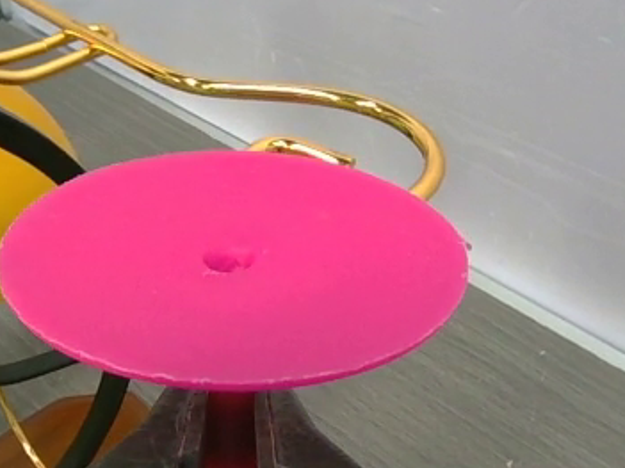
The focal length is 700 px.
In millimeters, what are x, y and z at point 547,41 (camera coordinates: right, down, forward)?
(124, -101, 396)

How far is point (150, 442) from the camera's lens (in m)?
0.096

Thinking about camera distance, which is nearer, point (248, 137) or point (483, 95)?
point (483, 95)

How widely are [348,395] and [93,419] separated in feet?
0.515

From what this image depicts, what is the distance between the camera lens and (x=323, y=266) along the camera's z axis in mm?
115

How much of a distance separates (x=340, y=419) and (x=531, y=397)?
0.113 m

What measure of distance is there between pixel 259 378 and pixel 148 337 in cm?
1.7

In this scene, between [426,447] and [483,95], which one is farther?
[483,95]

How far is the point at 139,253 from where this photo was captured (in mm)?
113

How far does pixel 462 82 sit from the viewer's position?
443mm

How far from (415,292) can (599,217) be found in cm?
35.2

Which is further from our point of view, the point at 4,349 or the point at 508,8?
the point at 4,349

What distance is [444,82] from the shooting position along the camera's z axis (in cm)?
45.3

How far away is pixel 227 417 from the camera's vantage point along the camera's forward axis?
11.7 centimetres

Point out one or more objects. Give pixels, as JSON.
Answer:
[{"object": "pink wine glass", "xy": [234, 267]}]

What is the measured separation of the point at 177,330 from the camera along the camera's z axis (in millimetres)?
99

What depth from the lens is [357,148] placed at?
0.531 metres

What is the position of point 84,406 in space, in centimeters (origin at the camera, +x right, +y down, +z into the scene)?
(-13.4, 10.1, 39.3)
